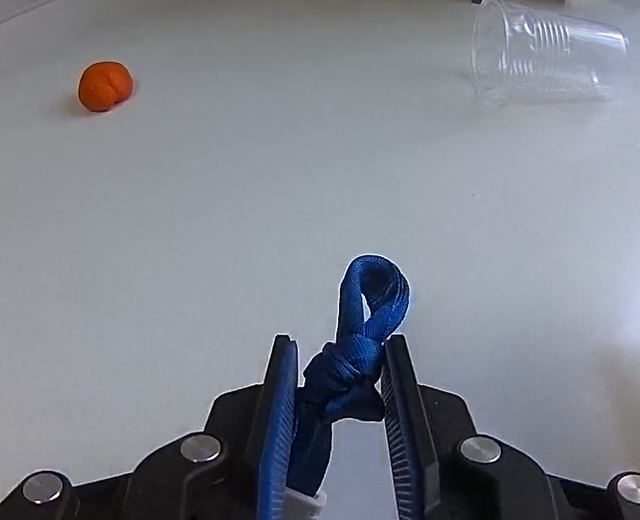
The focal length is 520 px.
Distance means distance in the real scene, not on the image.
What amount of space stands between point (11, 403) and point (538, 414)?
20.9cm

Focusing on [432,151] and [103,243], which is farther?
[432,151]

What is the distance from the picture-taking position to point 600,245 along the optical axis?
8.69 inches

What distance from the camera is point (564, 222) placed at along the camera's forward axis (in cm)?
23.3

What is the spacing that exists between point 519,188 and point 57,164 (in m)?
0.27

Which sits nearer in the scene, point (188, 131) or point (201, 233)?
point (201, 233)

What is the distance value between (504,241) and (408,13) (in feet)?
0.89

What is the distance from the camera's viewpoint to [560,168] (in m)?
0.26

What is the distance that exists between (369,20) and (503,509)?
0.41 meters

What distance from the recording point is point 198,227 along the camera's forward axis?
245mm

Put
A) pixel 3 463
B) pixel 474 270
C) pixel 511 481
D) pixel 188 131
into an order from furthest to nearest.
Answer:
pixel 188 131
pixel 474 270
pixel 3 463
pixel 511 481

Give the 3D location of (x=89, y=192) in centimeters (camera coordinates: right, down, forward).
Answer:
(-13.0, -3.6, 27.0)

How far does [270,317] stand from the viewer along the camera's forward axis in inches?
8.22

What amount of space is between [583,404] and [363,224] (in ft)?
0.41

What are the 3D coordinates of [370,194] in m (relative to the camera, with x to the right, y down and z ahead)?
(0.025, -0.032, 0.254)

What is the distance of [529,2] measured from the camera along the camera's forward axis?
42.1 cm

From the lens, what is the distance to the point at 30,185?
0.28 m

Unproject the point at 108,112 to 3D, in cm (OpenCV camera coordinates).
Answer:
(-14.8, -10.0, 32.7)

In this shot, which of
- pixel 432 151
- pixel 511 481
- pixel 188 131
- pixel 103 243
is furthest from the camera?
pixel 188 131

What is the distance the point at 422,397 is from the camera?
0.09m

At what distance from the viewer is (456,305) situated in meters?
0.21

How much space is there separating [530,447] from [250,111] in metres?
0.25

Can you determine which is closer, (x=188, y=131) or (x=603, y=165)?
(x=603, y=165)
